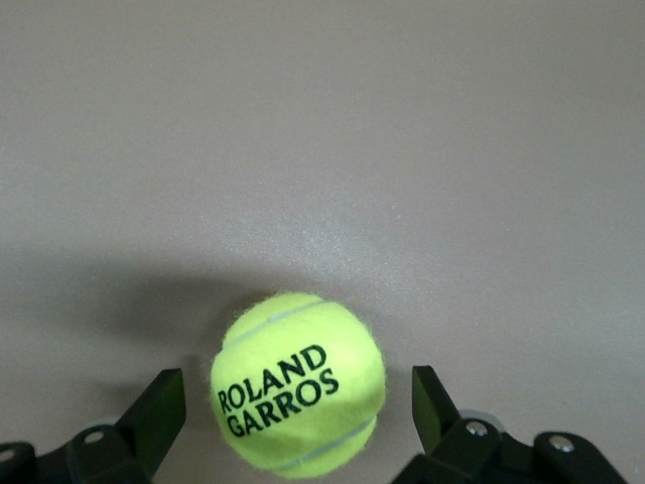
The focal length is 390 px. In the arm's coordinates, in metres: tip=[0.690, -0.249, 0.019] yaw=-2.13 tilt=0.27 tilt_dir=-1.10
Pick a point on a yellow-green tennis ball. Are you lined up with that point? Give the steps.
Yellow-green tennis ball: pixel (298, 370)
Spot straight below the gripper: (299, 385)
Error right in the image ≈ -0.003 m
Error up in the image ≈ 0.014 m
Image right, in the arm's axes = (cos(yaw), sin(yaw)) = (cos(-2.13), sin(-2.13)) = (-0.531, -0.848)
Image up, in the arm's axes = (-sin(yaw), cos(yaw)) = (0.848, -0.531)
Move = error right × image right + error up × image up = -0.003 × (-0.531, -0.848) + 0.014 × (0.848, -0.531) = (0.013, -0.005) m
Target = tip + move = (0.690, -0.249) + (0.013, -0.005) = (0.703, -0.254) m
Distance to move = √(0.013² + (-0.005)²) = 0.014 m
Lined up (within 0.02 m)? 0.014 < 0.02, so yes
